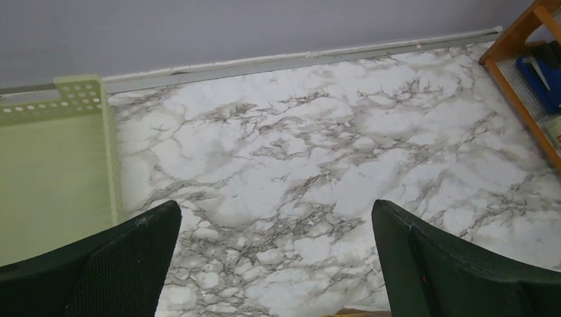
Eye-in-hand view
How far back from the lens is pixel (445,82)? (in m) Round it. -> 0.70 metres, roughly.
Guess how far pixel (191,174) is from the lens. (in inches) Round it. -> It's 21 inches away.
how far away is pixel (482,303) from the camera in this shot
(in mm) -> Around 64 millimetres.
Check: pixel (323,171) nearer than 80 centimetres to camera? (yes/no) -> yes
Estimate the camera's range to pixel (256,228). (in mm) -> About 508 millimetres from the camera.
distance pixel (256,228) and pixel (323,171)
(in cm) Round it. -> It comes to 15 centimetres.
